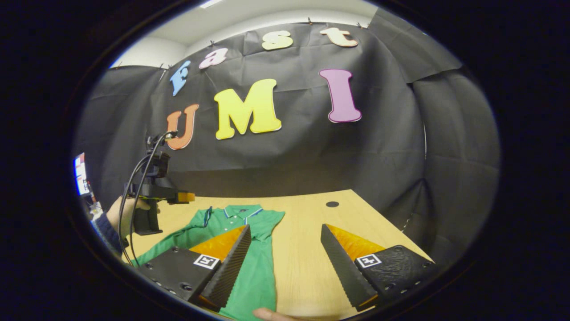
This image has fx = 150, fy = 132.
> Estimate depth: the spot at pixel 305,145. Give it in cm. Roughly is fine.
61 cm
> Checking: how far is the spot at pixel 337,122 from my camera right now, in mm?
561 mm
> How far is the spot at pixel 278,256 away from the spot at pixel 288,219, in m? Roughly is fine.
0.19 m
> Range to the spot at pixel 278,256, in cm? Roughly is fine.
29 cm
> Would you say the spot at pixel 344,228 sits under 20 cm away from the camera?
no
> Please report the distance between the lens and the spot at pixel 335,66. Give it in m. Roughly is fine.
0.53 m
